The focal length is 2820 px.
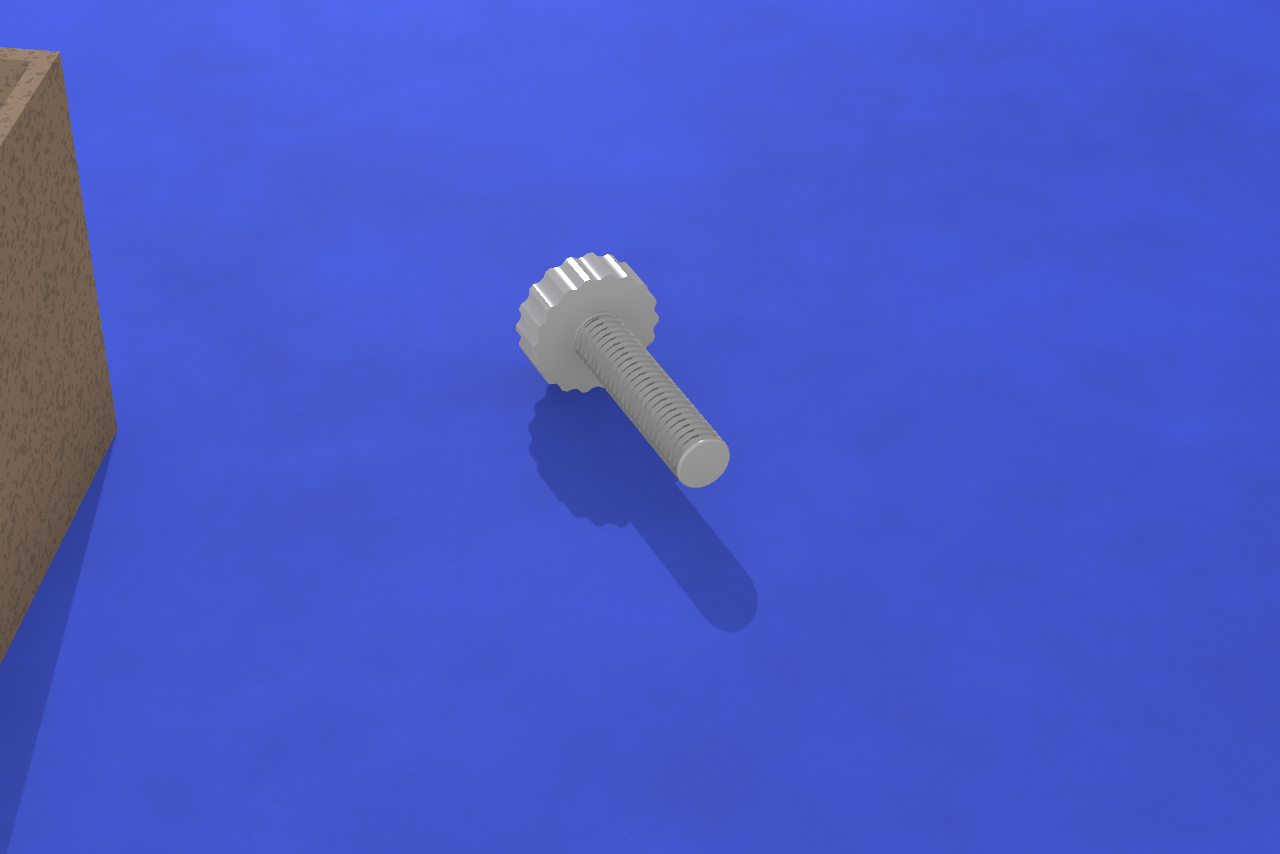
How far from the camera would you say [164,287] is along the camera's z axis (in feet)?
2.74

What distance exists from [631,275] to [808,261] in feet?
0.27

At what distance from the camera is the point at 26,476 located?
71.2cm

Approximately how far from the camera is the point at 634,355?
0.76m

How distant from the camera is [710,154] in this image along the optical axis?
35.10 inches

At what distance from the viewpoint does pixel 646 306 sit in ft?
2.58

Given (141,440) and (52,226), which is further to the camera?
(141,440)

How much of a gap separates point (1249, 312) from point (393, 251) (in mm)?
254

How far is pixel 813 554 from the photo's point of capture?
2.418 ft

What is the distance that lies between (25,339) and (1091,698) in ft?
0.91

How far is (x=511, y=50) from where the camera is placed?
94.4 cm

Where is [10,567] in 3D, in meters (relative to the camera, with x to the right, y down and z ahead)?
(-0.158, 0.035, 0.707)

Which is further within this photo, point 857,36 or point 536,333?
point 857,36

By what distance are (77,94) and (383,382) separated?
0.635ft

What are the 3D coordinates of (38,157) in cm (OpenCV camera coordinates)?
(-14.9, -6.7, 69.9)

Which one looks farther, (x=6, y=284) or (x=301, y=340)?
(x=301, y=340)

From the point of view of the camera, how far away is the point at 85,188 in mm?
878
